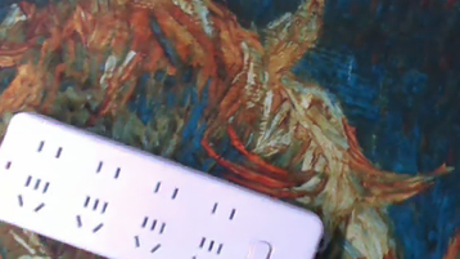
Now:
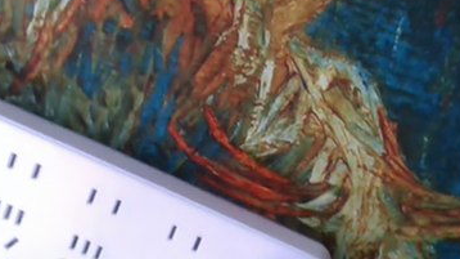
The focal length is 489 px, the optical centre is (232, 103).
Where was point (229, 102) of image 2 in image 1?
[244, 120]
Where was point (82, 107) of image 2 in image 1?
[139, 132]
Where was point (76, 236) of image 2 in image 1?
[146, 217]
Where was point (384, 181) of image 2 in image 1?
[350, 166]
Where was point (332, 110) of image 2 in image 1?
[312, 121]
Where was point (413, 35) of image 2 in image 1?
[359, 70]
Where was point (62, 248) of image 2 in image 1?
[136, 227]
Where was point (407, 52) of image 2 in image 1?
[357, 80]
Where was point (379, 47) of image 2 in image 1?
[339, 78]
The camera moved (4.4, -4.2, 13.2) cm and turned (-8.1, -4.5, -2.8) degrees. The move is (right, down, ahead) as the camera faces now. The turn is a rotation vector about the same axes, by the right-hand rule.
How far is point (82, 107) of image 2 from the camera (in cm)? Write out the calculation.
Match in image 1: (139, 132)
Lens distortion: small
Corrected for the turn = (139, 132) rotated by (8.1, 4.5, 2.8) degrees = (179, 59)
Disparity in x = 179 - 82 = 97 px
Pixels from centre = 179 - 232 = -53 px
Depth = (focal length × move right - pixels from centre × move ahead) / disparity = (489 × 4.4 - (-53) × 13.2) / 97 = (2151.6 - (-699.6)) / 97 = 2851.2 / 97 = 29.4 cm
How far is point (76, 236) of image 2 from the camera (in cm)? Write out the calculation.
Match in image 1: (146, 217)
Lens distortion: small
Corrected for the turn = (146, 217) rotated by (8.1, 4.5, 2.8) degrees = (183, 142)
Disparity in x = 183 - 76 = 107 px
Pixels from centre = 183 - 232 = -49 px
Depth = (focal length × move right - pixels from centre × move ahead) / disparity = (489 × 4.4 - (-49) × 13.2) / 107 = (2151.6 - (-646.8)) / 107 = 2798.4 / 107 = 26.2 cm
